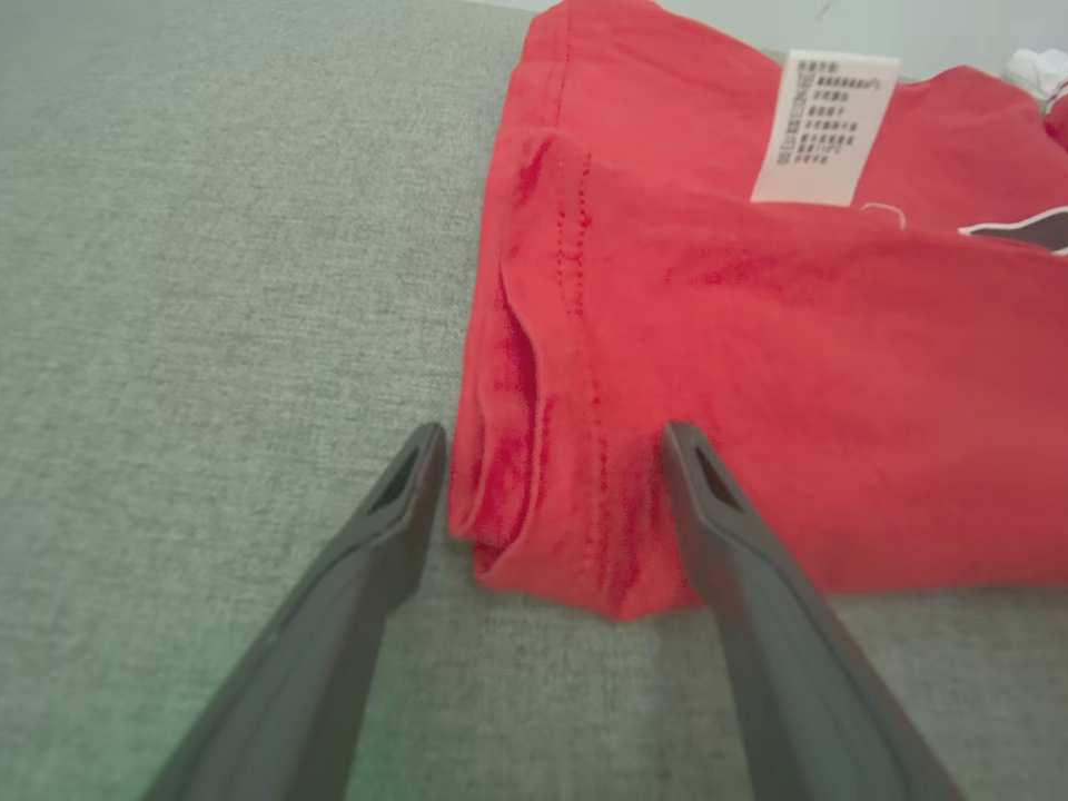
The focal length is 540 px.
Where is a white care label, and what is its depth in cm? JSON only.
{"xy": [823, 128], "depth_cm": 12.0}
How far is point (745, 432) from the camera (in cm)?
10.9
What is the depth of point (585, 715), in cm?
8.3
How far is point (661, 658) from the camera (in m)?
0.089
